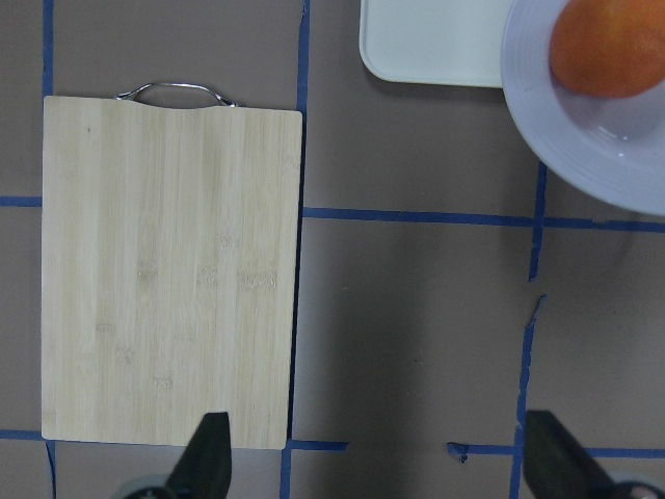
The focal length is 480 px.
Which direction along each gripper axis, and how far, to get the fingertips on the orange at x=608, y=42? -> 16.4 cm right; 17.5 cm up; 17.5 cm forward
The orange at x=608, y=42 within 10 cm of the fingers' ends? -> No
